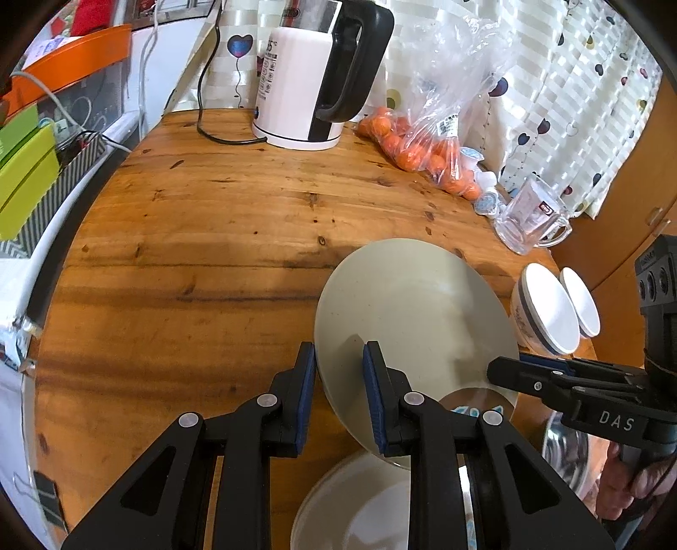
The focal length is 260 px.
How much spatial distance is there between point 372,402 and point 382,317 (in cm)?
7.2

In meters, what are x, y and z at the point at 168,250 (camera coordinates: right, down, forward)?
(-0.148, -0.029, 0.194)

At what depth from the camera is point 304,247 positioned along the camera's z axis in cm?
23.6

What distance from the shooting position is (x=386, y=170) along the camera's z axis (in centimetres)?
36.6

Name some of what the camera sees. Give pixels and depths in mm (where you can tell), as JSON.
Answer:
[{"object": "glass mug", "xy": [529, 220]}, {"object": "white kettle", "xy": [309, 85], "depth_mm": 257}, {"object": "metal bowl", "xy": [567, 453]}, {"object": "wooden table", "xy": [212, 237], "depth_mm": 214}]

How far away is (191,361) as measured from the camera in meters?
0.154

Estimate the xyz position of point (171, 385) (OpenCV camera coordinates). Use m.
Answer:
(-0.111, 0.069, 0.140)

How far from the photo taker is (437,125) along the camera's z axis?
0.326m

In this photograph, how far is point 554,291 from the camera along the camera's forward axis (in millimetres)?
237

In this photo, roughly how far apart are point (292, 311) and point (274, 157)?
8.93 inches

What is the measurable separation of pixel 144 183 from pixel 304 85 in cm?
23.0

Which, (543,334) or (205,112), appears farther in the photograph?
(205,112)

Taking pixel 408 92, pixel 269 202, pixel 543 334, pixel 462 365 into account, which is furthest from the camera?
pixel 408 92

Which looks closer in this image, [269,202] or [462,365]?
[462,365]

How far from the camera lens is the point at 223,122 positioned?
345 mm

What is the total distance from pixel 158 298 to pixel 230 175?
0.561 feet

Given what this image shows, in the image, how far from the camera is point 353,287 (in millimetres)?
148

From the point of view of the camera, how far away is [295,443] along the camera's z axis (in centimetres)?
6.6
